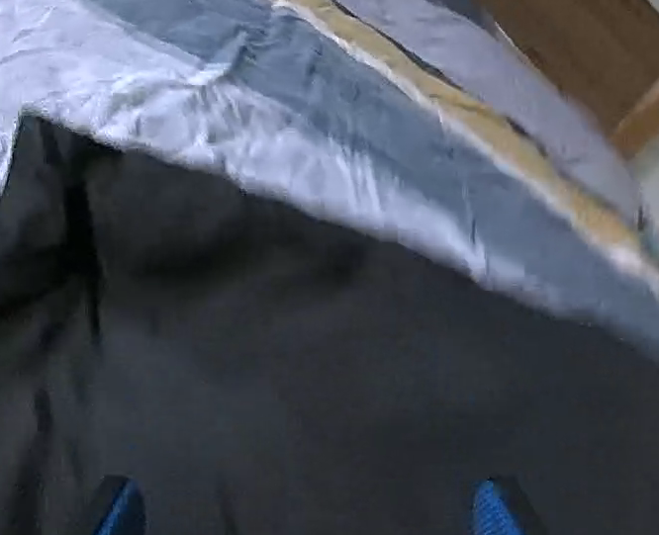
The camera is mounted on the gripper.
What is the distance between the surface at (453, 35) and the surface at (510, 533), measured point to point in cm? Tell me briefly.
approx 127.1 centimetres
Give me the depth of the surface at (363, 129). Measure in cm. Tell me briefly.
72.5 centimetres, roughly.
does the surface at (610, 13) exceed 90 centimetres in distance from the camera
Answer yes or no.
yes
